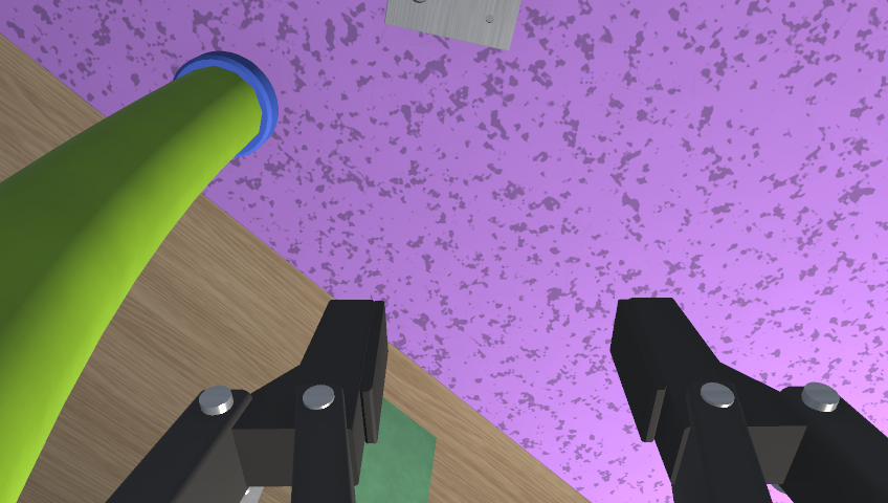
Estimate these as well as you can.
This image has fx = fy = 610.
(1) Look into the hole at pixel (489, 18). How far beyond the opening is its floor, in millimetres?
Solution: 4
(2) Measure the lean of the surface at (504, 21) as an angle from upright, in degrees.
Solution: 90
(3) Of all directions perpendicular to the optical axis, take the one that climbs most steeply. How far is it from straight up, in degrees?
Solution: 61
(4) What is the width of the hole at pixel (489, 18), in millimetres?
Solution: 6
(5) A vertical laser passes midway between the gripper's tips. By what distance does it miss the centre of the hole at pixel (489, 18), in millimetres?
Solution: 13
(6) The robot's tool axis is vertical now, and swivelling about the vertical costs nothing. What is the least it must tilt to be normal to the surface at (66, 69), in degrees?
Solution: 0
